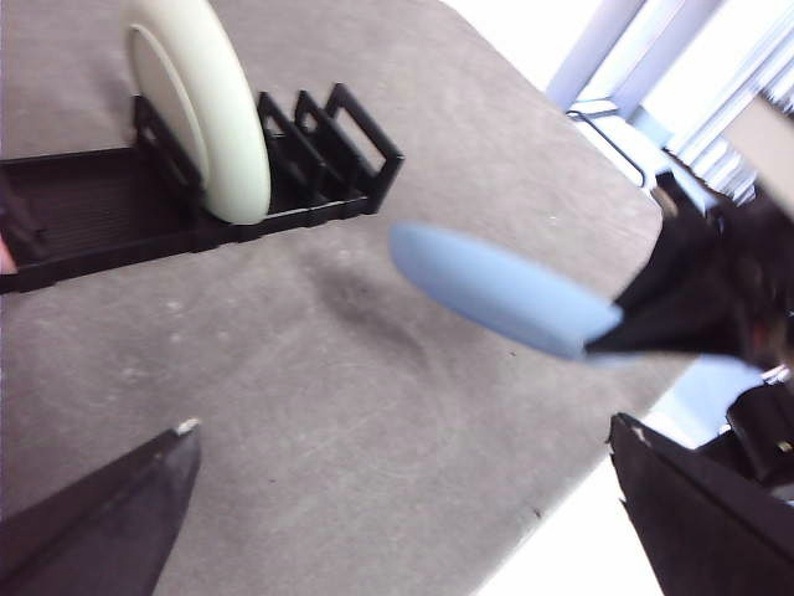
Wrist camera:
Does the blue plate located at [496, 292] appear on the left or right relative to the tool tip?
right

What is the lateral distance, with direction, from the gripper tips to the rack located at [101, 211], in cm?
25.0 to the left

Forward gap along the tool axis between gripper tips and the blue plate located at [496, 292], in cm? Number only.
27.2

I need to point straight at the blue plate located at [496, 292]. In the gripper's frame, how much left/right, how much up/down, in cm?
6.3 to the right, 6.5 down

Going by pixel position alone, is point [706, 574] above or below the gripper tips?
below

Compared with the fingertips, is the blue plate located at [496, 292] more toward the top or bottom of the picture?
top

